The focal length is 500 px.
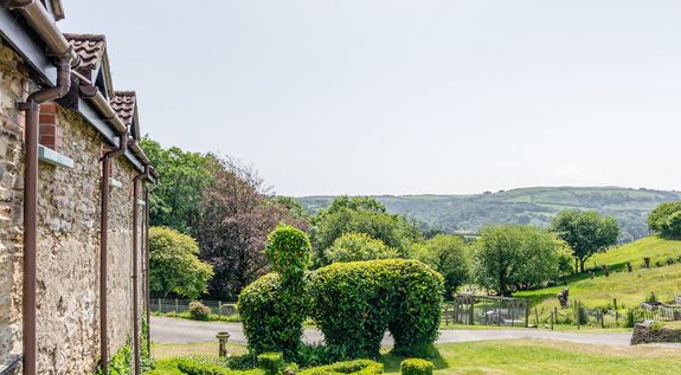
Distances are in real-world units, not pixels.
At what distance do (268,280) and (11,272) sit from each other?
12.7m

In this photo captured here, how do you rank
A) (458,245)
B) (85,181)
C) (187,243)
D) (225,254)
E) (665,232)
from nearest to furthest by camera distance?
1. (85,181)
2. (187,243)
3. (225,254)
4. (458,245)
5. (665,232)

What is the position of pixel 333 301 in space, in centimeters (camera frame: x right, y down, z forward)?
(-23, 394, 1720)

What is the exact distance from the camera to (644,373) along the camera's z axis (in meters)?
15.7

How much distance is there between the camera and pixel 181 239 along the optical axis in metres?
31.1

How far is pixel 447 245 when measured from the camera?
51.5m

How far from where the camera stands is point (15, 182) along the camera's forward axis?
460 centimetres

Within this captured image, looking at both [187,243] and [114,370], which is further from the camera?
[187,243]

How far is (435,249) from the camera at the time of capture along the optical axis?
51.1 metres

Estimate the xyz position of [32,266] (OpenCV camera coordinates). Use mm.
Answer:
(-2828, 734, 4715)

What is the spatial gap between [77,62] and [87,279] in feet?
10.5

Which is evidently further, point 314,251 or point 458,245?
point 458,245

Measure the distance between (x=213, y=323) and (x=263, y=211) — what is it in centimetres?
1196

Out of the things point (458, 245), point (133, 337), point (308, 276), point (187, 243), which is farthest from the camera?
point (458, 245)

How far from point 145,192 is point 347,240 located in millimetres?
17938

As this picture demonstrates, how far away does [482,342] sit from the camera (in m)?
21.5

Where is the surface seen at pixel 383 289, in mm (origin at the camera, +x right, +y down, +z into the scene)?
(1518, 3589, 17409)

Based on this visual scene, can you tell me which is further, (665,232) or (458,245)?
(665,232)

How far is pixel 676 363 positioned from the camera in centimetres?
1676

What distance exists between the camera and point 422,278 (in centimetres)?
1764

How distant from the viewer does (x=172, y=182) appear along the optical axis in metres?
41.1

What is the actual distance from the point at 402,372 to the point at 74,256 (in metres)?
9.30

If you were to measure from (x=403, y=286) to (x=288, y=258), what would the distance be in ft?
13.8
